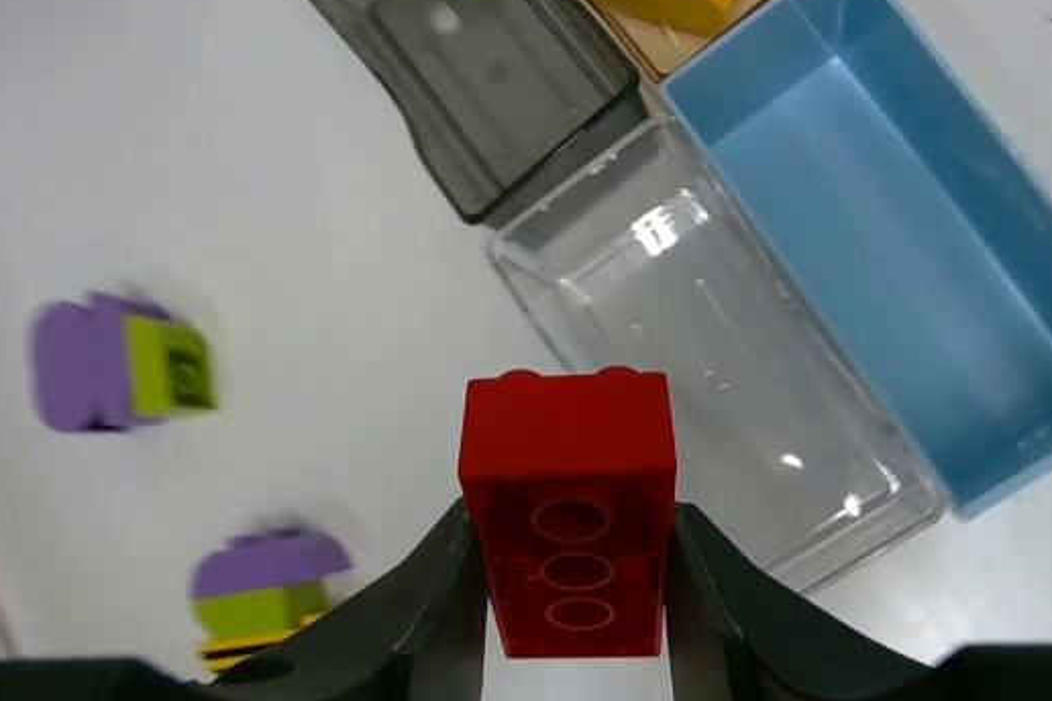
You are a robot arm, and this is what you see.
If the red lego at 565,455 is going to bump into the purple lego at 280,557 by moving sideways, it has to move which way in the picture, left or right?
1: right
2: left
2
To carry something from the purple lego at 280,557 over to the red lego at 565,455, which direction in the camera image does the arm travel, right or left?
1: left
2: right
2
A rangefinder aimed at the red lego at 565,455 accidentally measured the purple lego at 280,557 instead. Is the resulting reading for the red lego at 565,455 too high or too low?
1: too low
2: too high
2
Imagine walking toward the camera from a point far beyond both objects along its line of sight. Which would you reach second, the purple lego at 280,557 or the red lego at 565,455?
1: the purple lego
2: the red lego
2
